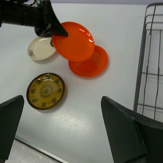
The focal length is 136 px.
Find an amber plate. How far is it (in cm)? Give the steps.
Location: (45, 90)
Edge pixels: (31, 105), (60, 76)
Size in the image = sqrt((60 - 31)**2 + (105 - 76)**2) = 41 px
Real size ~ 14.8 cm
Distance = focal length * real size / size in the image = 136 * 14.8 / 41 = 49.1 cm
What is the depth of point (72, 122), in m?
0.44
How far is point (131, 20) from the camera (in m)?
0.57
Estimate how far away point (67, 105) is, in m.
0.47
